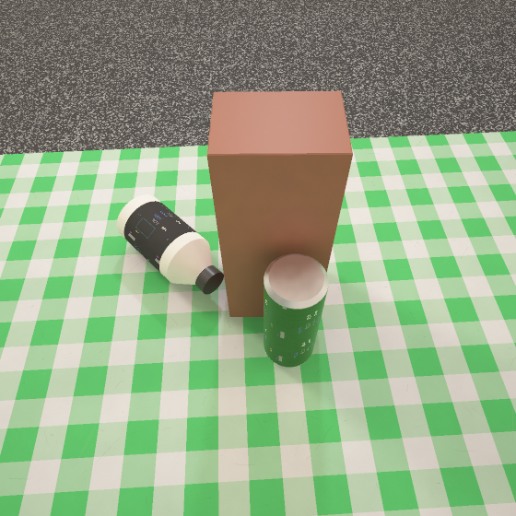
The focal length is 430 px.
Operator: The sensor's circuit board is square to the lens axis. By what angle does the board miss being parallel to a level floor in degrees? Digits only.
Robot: 35
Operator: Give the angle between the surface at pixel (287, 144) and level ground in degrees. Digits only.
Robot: 0
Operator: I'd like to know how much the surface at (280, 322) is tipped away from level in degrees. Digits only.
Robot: 90
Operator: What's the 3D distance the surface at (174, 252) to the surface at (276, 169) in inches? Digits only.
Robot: 7.8
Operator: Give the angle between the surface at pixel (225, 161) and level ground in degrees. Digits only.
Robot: 90
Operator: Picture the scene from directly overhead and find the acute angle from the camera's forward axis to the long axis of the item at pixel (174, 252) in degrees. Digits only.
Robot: 44
